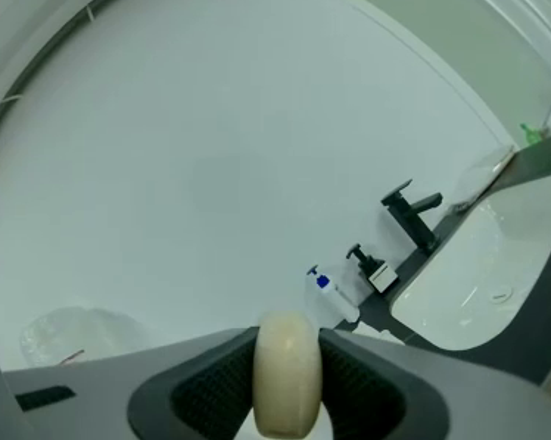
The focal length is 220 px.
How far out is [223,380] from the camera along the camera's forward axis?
71 mm

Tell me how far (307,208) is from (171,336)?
0.553m

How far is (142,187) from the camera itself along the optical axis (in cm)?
65.0

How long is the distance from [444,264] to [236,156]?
62.6 centimetres

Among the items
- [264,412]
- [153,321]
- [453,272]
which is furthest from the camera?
[153,321]

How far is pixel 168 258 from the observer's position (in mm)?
618

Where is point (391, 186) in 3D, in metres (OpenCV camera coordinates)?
(0.336, -0.100, 0.597)

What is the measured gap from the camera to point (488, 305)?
1.159ft

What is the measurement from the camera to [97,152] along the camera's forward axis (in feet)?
2.237

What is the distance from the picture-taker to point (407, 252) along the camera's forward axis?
568 millimetres

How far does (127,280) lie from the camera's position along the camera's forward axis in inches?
24.38

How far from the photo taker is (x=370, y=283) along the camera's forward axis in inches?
20.80

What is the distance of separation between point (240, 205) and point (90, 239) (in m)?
0.547

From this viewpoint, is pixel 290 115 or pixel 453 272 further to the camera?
pixel 290 115

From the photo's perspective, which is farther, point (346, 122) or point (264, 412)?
point (346, 122)

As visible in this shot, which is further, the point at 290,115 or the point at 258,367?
the point at 290,115

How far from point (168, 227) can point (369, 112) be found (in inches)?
27.88

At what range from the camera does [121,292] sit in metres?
0.617

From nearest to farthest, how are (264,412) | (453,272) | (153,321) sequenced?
(264,412)
(453,272)
(153,321)

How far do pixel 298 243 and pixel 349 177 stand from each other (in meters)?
0.240

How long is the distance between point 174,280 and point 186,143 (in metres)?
0.417

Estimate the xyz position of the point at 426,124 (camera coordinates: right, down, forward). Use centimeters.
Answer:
(49.3, -31.9, 60.9)

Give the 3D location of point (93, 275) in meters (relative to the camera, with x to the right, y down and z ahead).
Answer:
(-0.617, 0.186, 0.629)
